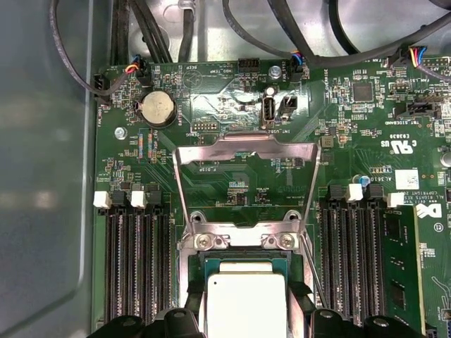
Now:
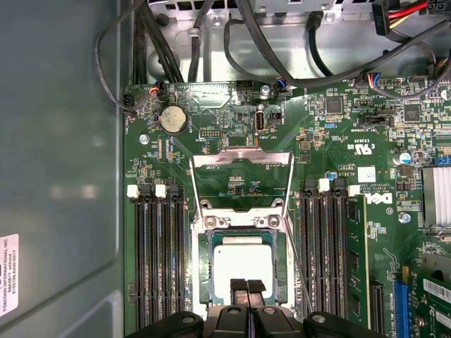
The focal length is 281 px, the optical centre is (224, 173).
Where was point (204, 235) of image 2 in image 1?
[195, 258]
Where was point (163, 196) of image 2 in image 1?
[142, 205]
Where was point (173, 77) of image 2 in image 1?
[160, 57]
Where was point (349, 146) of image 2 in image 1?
[383, 143]
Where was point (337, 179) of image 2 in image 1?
[372, 185]
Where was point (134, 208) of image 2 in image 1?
[105, 222]
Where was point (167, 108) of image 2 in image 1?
[150, 94]
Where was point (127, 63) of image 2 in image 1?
[104, 41]
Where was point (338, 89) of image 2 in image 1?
[368, 70]
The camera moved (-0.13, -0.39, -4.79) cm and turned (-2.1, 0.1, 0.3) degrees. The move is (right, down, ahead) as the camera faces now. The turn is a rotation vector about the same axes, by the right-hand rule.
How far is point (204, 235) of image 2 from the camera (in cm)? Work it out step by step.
Match in image 1: (195, 258)
Lens distortion: small
Without the rotation = (195, 258) rotated by (2.1, -0.1, -0.3) degrees = (195, 247)
Parallax in y = 247 - 235 = 12 px
Pixels from centre = 247 - 173 = 74 px
Depth = (focal length × move down - pixels from centre × move ahead) / parallax = (281 × (-0.39) - 74 × (-4.79)) / 12 = (-109.59 - (-354.46)) / 12 = 244.87 / 12 = 20.4 cm
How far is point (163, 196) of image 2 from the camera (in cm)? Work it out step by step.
Match in image 1: (142, 205)
Lens distortion: small
Without the rotation = (142, 205) rotated by (2.1, -0.1, -0.3) degrees = (142, 195)
Parallax in x = 142 - 163 = -21 px
Pixels from centre = 142 - 224 = -82 px
Depth = (focal length × move right - pixels from centre × move ahead) / parallax = (281 × (-0.13) - (-82) × (-4.79)) / (-21) = (-36.53 - 392.78) / (-21) = -429.31 / (-21) = 20.4 cm
